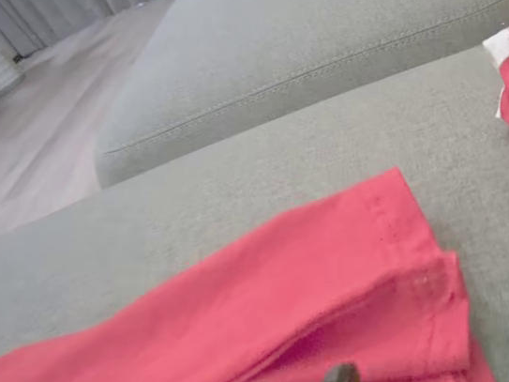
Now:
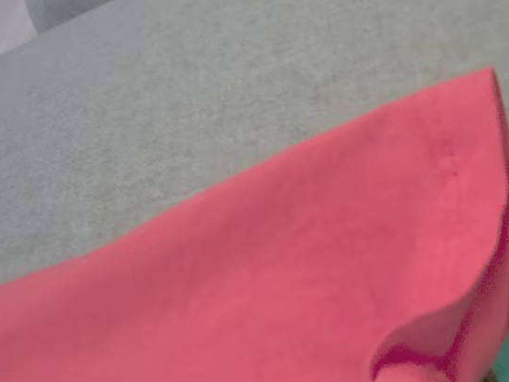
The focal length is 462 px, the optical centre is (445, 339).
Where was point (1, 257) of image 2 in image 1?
[85, 320]
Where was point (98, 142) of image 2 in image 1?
[164, 244]
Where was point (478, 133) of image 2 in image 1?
[409, 210]
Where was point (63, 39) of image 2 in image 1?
[137, 186]
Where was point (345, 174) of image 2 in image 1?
[330, 239]
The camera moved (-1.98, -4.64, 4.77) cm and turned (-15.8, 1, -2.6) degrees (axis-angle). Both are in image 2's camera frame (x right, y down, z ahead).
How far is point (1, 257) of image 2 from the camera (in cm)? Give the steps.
Match in image 1: (85, 320)
Lens distortion: too large to triangulate
Depth ≈ 15.2 cm
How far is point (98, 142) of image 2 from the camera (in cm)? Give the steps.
Match in image 1: (164, 244)
Lens distortion: too large to triangulate
Depth ≈ 16.3 cm
